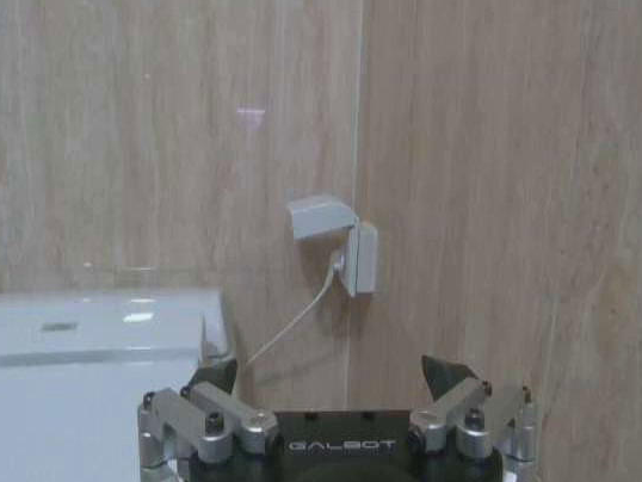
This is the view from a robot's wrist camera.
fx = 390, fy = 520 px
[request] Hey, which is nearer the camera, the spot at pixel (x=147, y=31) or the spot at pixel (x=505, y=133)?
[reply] spot at pixel (x=505, y=133)
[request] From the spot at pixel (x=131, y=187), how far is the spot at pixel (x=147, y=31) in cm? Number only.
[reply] 21.6
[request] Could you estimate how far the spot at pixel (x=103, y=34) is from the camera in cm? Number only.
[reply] 68.7
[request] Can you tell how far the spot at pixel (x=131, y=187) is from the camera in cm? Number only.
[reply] 73.0
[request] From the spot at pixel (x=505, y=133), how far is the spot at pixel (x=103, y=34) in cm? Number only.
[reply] 67.9
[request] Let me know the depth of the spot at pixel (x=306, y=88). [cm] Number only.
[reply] 75.0
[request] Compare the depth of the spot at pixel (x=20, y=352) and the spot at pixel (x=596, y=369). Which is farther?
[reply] spot at pixel (x=20, y=352)
